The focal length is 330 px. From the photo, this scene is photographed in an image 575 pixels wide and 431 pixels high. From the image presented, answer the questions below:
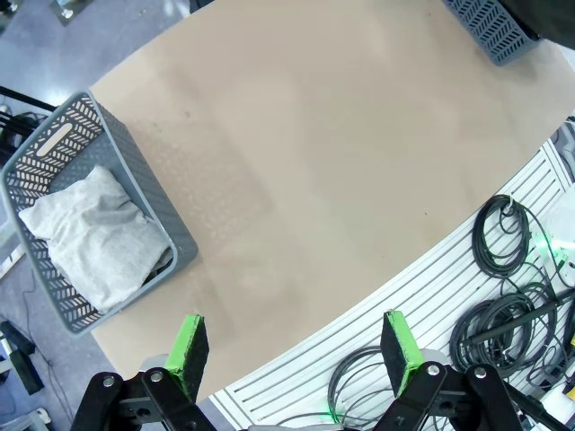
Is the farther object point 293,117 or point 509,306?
point 509,306

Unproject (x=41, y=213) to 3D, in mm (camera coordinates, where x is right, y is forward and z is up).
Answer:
(-368, 392, 7)

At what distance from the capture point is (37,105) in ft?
3.80

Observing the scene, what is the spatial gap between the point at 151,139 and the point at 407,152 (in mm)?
425

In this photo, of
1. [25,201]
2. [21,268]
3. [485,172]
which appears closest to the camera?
[25,201]

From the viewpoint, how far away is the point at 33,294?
1386 mm

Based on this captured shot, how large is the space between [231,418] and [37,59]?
2.24 m

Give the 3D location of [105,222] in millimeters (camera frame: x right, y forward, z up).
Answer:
(-253, 408, -6)

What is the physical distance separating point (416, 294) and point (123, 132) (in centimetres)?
63.3

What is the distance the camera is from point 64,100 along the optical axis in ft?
4.70

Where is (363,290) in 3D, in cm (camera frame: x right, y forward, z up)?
(12.0, 48.9, -11.4)

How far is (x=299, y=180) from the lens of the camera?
0.50 m

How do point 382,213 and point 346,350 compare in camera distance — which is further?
point 346,350

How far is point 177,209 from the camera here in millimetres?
500

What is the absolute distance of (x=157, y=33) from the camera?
56.67 inches

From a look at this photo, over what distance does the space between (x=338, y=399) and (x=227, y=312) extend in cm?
33.3

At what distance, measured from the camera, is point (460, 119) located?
49.8cm

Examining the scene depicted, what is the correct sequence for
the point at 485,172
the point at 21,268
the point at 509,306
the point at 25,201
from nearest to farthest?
the point at 25,201 < the point at 485,172 < the point at 509,306 < the point at 21,268

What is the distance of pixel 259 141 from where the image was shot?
0.50 meters

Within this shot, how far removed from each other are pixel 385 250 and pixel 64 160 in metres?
0.58

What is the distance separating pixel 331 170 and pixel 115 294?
36.8 centimetres

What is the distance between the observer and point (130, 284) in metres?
0.40

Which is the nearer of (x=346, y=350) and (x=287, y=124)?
(x=287, y=124)
